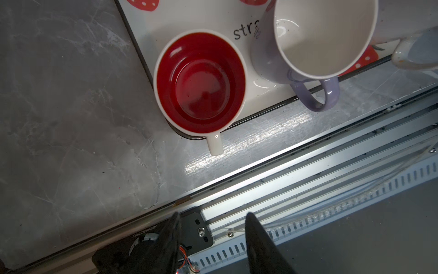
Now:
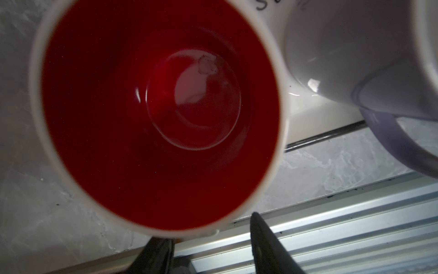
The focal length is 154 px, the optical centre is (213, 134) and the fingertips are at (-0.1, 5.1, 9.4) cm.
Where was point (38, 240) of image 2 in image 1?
[83, 205]
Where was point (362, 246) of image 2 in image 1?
[316, 185]
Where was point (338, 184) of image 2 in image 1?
[293, 140]
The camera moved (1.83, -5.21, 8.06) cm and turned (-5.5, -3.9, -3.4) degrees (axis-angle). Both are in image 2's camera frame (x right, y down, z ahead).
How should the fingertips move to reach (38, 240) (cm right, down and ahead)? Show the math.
Same point in image 1: (83, 205)
Lens distortion: small
Without the rotation = (83, 205) rotated by (5.5, 3.9, 3.4) degrees = (101, 178)
Shift in x = 101 - 38 = 63 px
Pixels from centre = 101 - 213 = -112 px
Depth = (focal length * move right - pixels from centre * move ahead) / shift = (154 * 1.83 - (-112) * 8.06) / 63 = (281.82 - (-902.72)) / 63 = 1184.54 / 63 = 18.8 cm
Right of the camera ~ -21.4 cm
Down from the camera ~ 12.2 cm
From the fingertips = (right, down, depth) - fingertips = (-21.4, 12.2, 18.8) - (-0.1, 5.1, 9.4) = (-21.3, 7.1, 9.4) cm
Between the fingers? no
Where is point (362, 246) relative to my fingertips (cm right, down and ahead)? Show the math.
Same point in image 1: (316, 185)
Lens distortion: small
Without the rotation = (316, 185) rotated by (5.5, 3.9, 3.4) degrees = (326, 177)
Shift in y = 177 - 246 = -69 px
Pixels from centre = 177 - 134 = 43 px
Depth = (focal length * move down - pixels from centre * move ahead) / shift = (154 * (-5.21) - 43 * 8.06) / (-69) = (-802.34 - 346.58) / (-69) = -1148.92 / (-69) = 16.7 cm
Right of the camera ~ 16.2 cm
Down from the camera ~ 11.4 cm
From the fingertips = (right, down, depth) - fingertips = (16.2, 11.4, 16.7) - (-0.1, 5.1, 9.4) = (16.3, 6.3, 7.3) cm
Between the fingers? no
